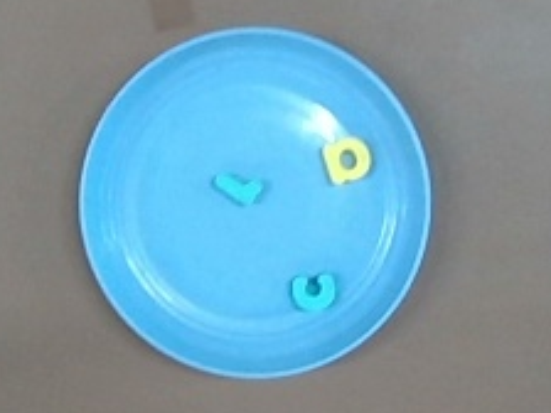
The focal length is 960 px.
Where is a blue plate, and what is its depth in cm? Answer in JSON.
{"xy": [257, 195], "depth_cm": 55.3}
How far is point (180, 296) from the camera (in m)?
0.559
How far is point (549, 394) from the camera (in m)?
0.562
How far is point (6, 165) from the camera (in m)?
0.565
